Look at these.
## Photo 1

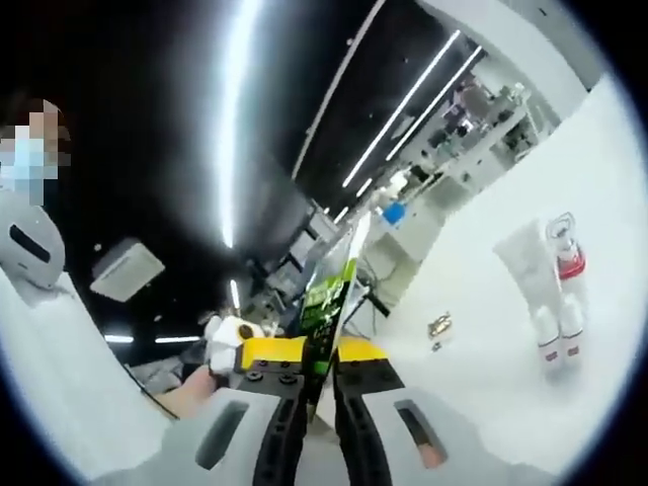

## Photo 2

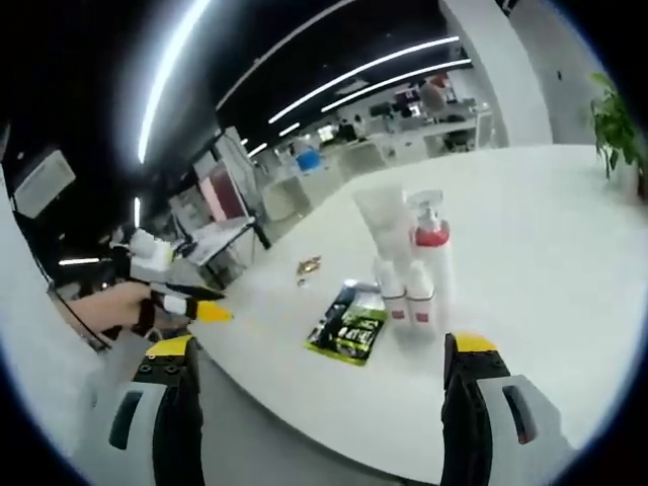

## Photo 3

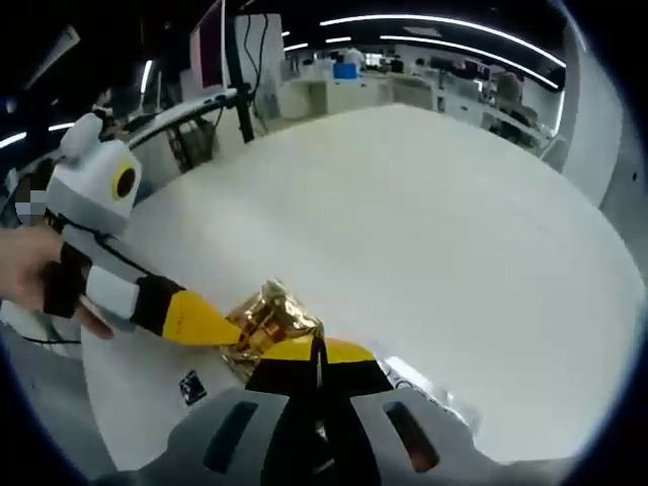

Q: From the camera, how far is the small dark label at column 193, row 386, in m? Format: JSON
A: {"answer_m": 0.1}
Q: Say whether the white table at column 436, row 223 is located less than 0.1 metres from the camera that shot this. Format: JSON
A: {"answer": false}
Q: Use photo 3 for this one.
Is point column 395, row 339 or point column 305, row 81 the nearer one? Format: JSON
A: {"answer": "point column 395, row 339"}
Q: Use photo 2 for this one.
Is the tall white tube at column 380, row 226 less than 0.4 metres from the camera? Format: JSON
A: {"answer": true}
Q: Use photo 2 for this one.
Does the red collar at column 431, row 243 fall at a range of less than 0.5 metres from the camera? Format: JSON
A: {"answer": true}
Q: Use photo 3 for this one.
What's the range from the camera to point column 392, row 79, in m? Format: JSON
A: {"answer_m": 1.4}
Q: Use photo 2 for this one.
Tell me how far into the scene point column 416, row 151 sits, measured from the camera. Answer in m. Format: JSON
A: {"answer_m": 2.0}
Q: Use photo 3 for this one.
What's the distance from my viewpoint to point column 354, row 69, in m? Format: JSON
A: {"answer_m": 2.1}
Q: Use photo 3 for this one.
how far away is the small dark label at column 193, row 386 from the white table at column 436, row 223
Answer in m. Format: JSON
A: {"answer_m": 0.3}
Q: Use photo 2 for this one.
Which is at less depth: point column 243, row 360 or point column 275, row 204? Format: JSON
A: {"answer": "point column 243, row 360"}
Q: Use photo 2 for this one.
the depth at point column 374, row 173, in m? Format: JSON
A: {"answer_m": 1.2}
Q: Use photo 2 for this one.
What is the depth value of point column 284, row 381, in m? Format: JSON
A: {"answer_m": 0.3}
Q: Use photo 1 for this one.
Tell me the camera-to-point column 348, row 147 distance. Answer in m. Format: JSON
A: {"answer_m": 4.1}
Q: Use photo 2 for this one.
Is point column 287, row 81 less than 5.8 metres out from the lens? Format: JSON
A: {"answer": true}
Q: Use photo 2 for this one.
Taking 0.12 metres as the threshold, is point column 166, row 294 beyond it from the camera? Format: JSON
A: {"answer": true}
